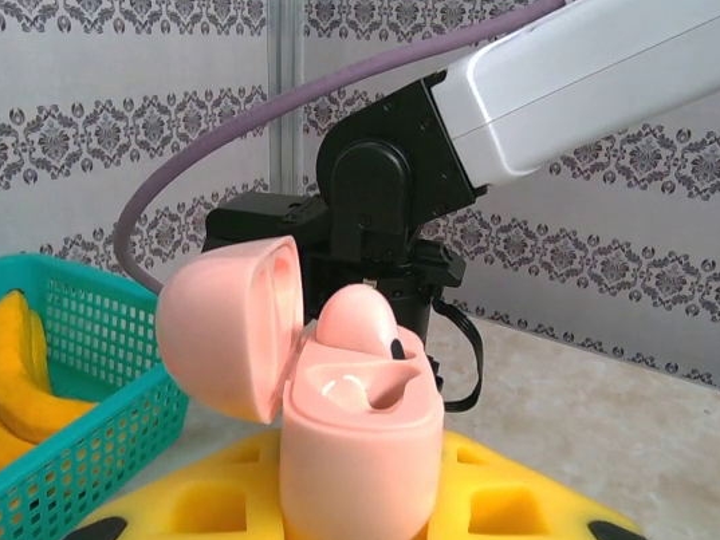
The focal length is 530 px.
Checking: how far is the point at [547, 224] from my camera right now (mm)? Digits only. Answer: 648
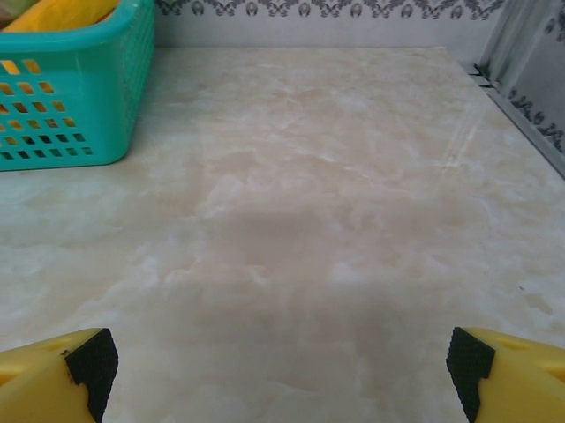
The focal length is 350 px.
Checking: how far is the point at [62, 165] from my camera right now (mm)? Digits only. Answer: 252
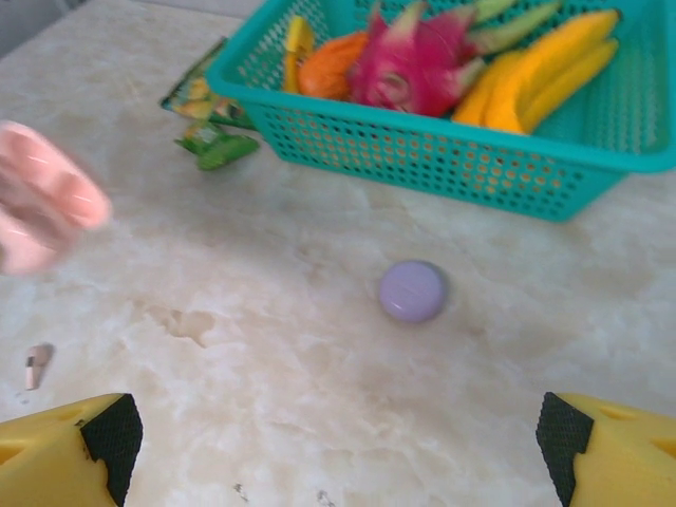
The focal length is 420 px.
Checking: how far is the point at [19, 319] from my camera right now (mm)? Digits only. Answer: 343
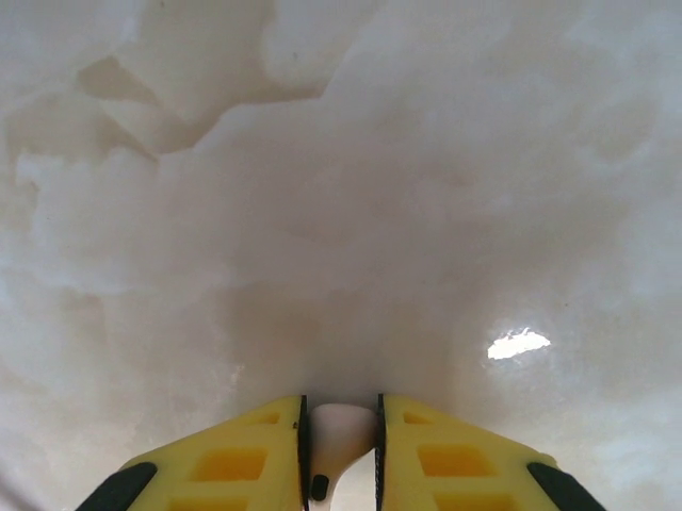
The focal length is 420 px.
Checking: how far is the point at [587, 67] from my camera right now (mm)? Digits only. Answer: 72
